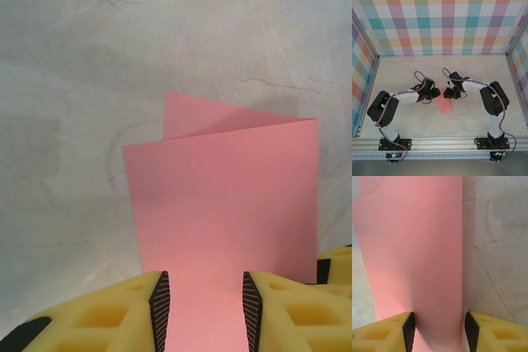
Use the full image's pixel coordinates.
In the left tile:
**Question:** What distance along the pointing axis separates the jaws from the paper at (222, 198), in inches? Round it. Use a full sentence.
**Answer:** Along the gripper's pointing direction, the paper at (222, 198) lies ahead of the fingertips by 2 inches.

